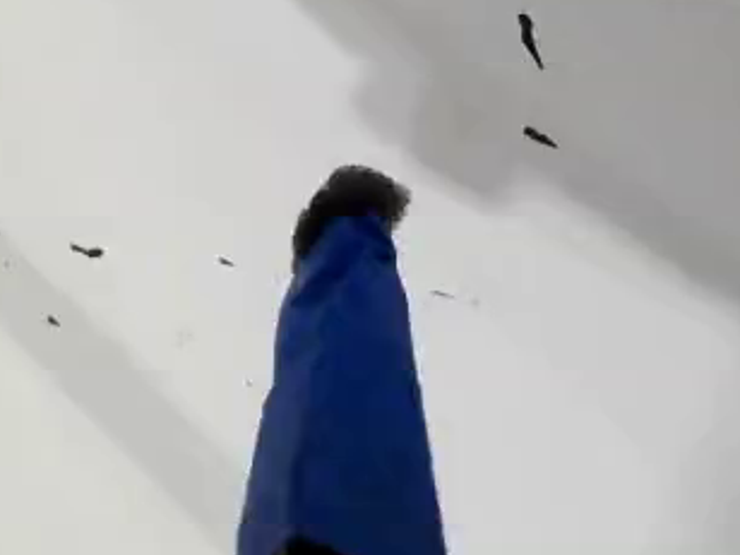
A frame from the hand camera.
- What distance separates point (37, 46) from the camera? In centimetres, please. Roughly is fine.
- 24 centimeters
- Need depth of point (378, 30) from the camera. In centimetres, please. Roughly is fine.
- 20 centimeters
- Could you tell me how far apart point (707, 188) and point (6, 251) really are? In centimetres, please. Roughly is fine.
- 16 centimeters
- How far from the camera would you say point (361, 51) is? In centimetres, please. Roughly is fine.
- 20 centimeters
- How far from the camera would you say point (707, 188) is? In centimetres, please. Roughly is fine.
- 18 centimeters
